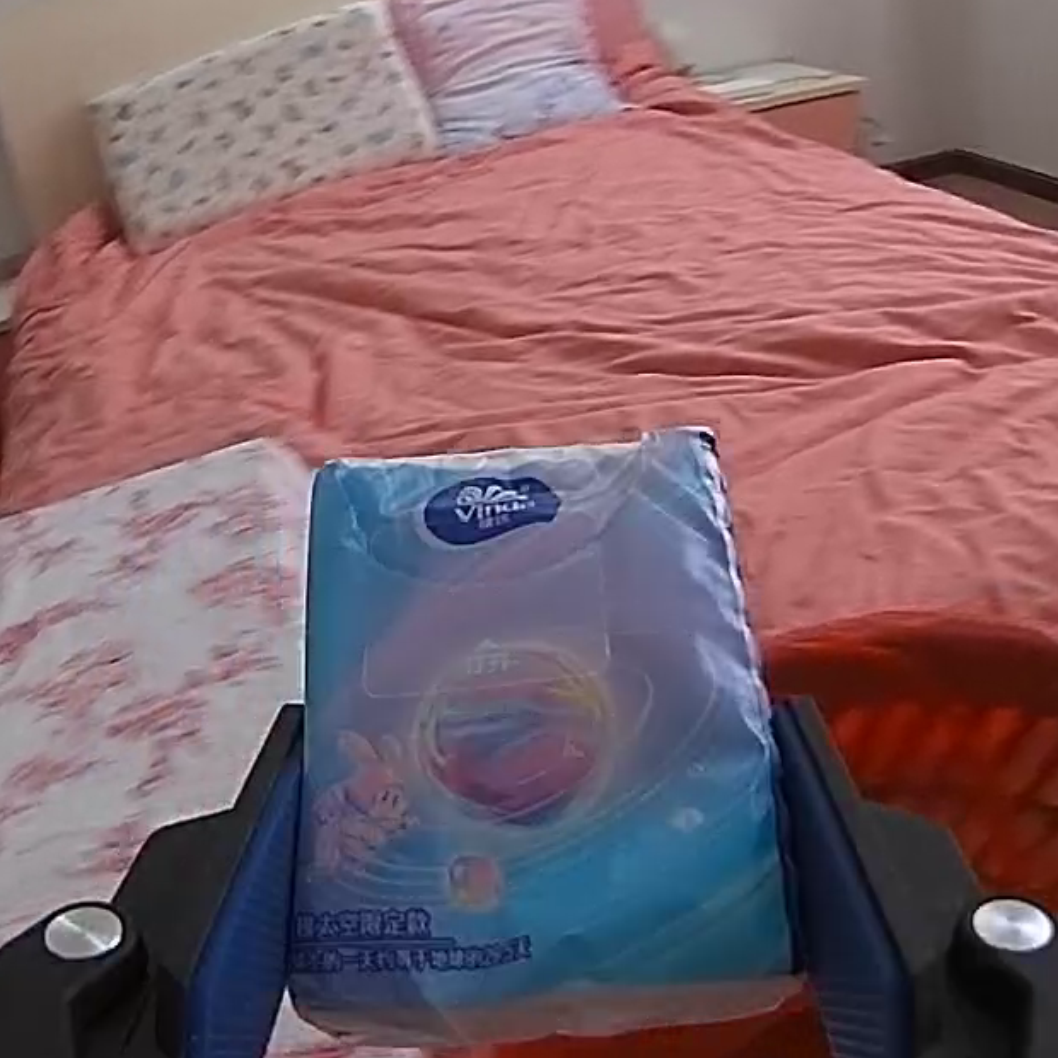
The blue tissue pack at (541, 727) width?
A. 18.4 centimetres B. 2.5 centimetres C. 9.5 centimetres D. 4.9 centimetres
D

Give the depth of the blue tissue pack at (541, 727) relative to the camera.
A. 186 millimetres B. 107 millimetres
B

